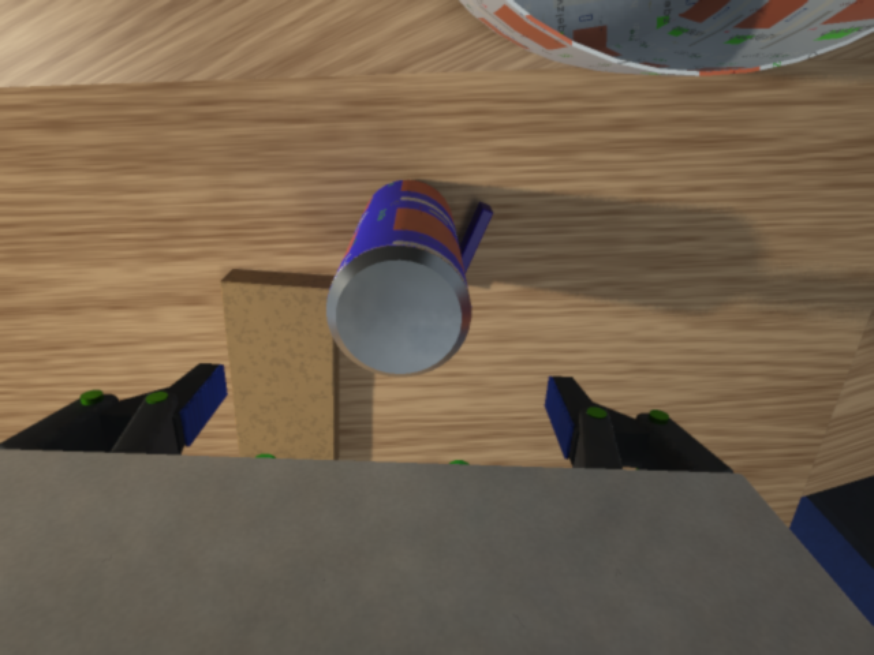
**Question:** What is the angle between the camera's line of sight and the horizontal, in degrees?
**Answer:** 64

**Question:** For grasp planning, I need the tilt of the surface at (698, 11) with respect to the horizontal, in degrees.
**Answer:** 78

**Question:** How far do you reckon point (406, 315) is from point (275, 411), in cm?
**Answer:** 18.7

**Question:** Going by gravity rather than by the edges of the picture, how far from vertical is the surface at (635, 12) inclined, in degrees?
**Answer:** 90

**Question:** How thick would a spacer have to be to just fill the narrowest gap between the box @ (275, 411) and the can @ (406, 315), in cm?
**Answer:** 2.8

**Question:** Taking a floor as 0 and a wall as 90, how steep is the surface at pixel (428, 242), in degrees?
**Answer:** 90

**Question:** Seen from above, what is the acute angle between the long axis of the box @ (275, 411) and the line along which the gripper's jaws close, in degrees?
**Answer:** 88

